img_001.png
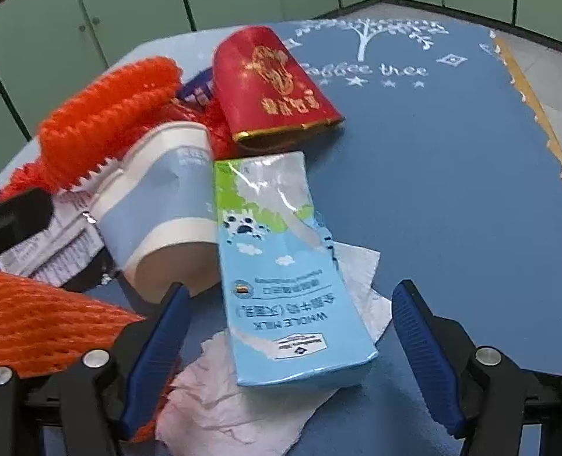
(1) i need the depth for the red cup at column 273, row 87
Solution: ~208 millimetres
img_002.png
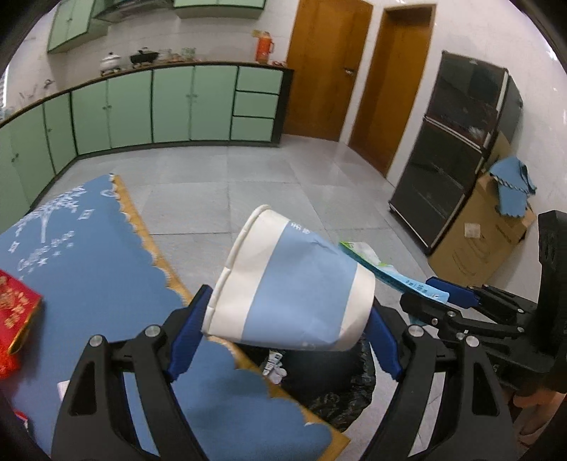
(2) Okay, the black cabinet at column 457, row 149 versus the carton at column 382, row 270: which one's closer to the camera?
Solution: the carton
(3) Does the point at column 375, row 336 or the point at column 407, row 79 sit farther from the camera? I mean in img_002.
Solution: the point at column 407, row 79
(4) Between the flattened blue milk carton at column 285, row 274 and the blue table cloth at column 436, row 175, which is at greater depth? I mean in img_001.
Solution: the blue table cloth
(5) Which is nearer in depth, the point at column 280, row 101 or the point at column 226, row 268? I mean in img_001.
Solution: the point at column 226, row 268
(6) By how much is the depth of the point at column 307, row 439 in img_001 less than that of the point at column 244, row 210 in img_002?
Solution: 1029 millimetres
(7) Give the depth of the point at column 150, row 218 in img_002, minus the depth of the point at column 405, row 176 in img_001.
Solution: 766 millimetres
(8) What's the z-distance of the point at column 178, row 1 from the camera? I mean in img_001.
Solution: ~1276 millimetres
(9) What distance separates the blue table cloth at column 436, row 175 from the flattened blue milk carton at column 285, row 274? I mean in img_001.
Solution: ~124 millimetres
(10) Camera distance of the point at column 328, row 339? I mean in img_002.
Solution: ~90 millimetres
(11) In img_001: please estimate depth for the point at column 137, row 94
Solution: ~224 millimetres
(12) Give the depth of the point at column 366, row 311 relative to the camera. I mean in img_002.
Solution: ~93 millimetres
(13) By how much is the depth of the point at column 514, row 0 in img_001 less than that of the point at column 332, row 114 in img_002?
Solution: 1061 millimetres
